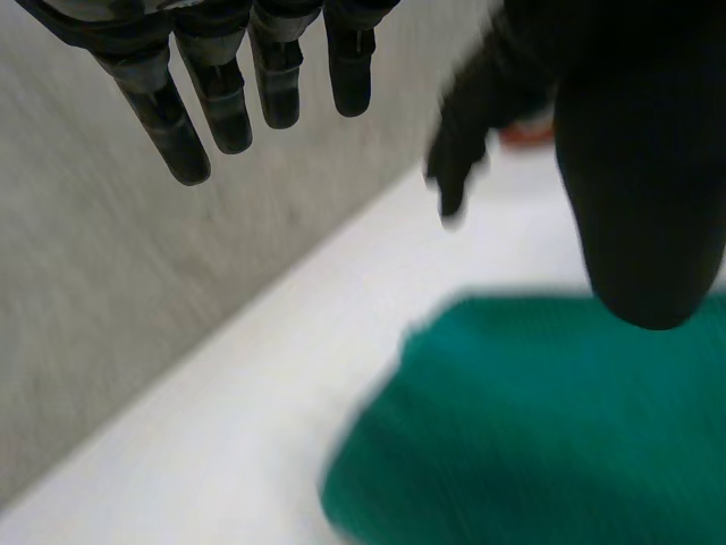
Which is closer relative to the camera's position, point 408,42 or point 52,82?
point 52,82

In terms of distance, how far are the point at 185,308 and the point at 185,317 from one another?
1.3cm

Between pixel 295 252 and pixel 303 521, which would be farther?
pixel 295 252

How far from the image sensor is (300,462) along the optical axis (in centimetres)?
32.8

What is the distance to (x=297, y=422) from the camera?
369 millimetres

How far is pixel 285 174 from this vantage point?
0.727m

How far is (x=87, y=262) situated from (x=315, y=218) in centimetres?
34.4

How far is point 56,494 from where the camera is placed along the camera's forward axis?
0.505 metres

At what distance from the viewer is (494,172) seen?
60.8cm

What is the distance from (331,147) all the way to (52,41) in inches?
15.94

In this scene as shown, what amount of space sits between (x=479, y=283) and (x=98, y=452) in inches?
19.66

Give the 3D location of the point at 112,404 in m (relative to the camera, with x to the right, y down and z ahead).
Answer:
(-0.344, 0.176, 0.605)

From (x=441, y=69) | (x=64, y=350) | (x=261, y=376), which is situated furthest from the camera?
(x=441, y=69)

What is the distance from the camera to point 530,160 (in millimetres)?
573

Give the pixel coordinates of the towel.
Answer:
[545,432]

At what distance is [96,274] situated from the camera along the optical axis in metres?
0.586

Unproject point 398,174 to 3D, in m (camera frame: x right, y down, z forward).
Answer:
(0.067, -0.196, 0.857)

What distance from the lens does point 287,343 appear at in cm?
50.6
